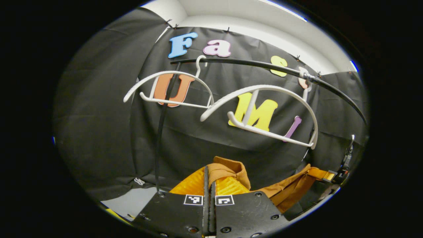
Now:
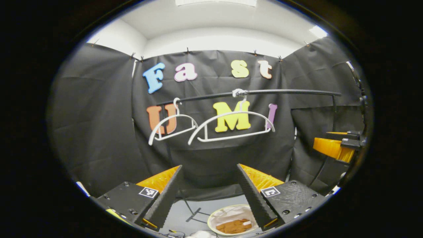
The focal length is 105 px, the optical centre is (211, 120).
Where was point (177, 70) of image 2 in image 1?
[209, 44]
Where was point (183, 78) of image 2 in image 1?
[213, 52]
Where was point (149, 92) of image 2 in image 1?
[169, 56]
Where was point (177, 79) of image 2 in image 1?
[206, 51]
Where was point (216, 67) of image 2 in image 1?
[254, 55]
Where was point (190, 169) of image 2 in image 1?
[180, 157]
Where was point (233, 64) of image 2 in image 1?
[273, 59]
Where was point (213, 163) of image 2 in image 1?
[208, 159]
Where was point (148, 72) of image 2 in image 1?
[177, 38]
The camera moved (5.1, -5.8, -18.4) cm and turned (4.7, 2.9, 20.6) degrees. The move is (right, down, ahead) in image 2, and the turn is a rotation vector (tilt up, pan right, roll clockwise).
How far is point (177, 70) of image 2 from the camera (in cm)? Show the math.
Same point in image 1: (209, 44)
Lens distortion: too large to triangulate
Depth ≈ 88.9 cm
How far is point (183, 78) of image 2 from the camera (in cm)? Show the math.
Same point in image 1: (213, 52)
Lens distortion: too large to triangulate
Depth ≈ 90.2 cm
